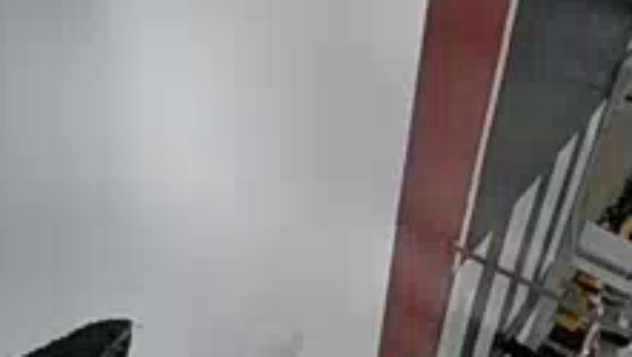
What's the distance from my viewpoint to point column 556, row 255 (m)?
The camera is 7.259 m from point column 556, row 255.
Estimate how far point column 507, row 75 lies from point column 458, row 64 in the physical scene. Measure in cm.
74.4 cm
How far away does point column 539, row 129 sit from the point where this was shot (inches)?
Roughly 174.4 in from the viewpoint.
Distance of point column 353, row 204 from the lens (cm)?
About 56.2 cm.
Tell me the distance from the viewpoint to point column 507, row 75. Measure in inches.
I'd estimate 131.0 in.
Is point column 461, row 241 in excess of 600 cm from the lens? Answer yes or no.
No
